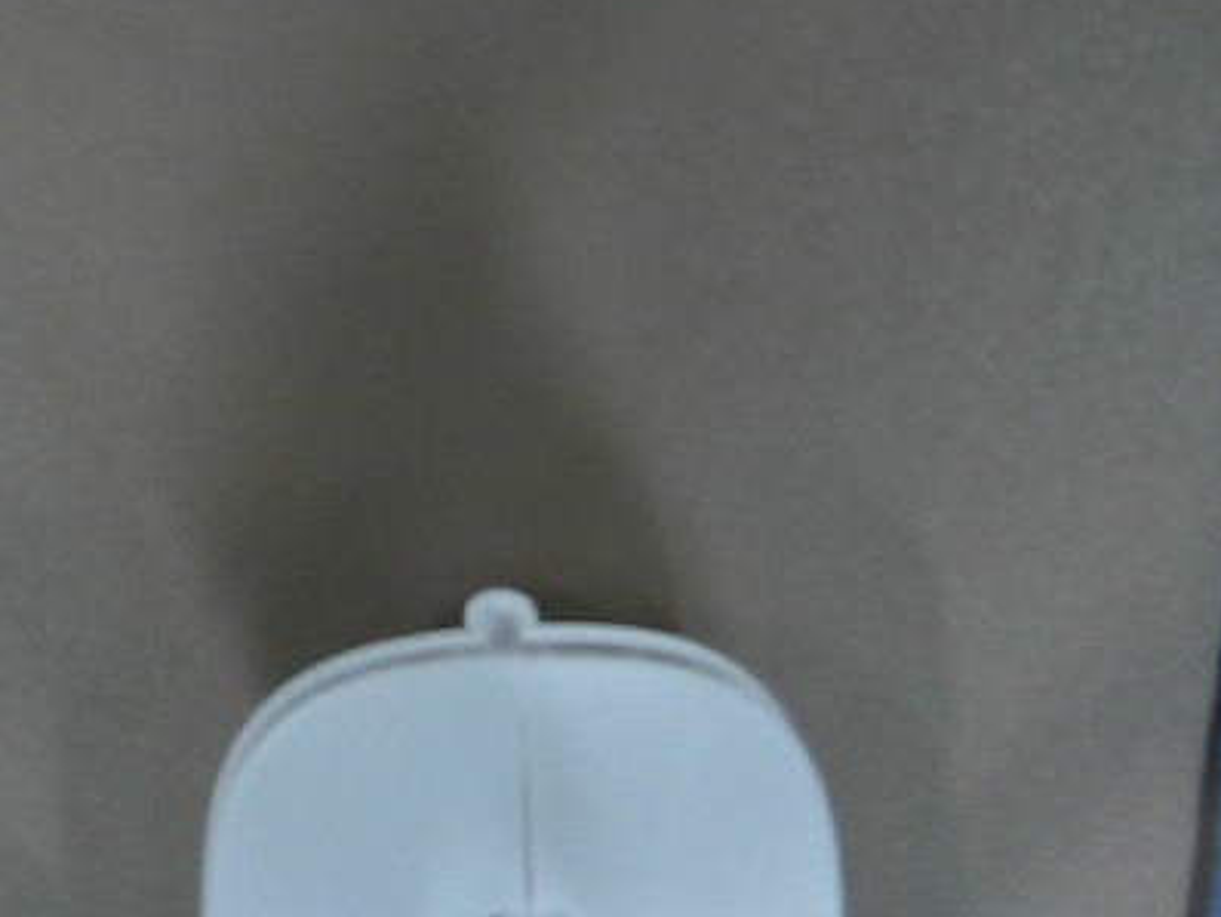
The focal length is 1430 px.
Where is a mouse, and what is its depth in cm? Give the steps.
Pixel: (509, 838)
Edges: (207, 827), (835, 827)
Apparent size = 835 - 207 = 628 px
Physical size: about 5.4 cm
Depth = focal length * physical size / apparent size = 1430 * 5.4 / 628 = 12.3 cm
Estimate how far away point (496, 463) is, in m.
0.124
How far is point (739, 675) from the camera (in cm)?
12.5
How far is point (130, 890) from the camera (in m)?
0.145
